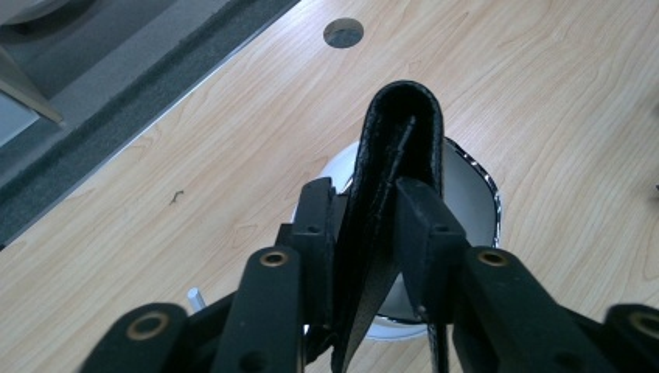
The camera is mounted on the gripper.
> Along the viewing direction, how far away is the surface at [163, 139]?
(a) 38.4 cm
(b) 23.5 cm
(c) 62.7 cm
a
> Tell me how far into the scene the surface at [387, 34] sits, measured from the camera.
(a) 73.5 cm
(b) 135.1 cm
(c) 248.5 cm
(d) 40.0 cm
d
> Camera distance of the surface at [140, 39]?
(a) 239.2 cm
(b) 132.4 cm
b
